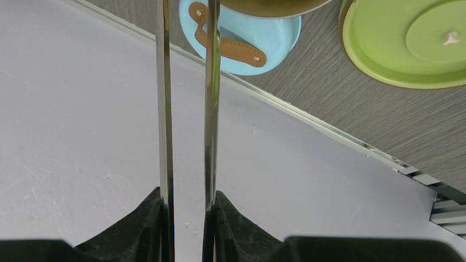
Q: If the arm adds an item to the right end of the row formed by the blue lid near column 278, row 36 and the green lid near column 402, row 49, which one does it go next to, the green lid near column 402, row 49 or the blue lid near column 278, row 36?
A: the green lid
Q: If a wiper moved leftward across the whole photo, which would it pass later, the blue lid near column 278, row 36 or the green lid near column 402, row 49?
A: the blue lid
